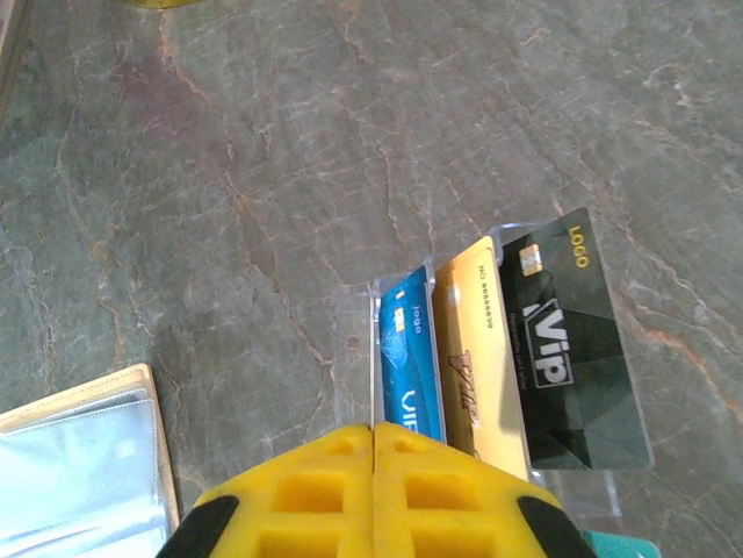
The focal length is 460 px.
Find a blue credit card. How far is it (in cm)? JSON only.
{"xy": [411, 386], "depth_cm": 19.5}
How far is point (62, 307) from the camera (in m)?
0.284
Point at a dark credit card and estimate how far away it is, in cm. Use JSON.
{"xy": [582, 413], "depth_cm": 14.7}
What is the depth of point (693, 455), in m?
0.225
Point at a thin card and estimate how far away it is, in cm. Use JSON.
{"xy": [476, 360], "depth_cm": 17.3}
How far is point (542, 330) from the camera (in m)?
0.164
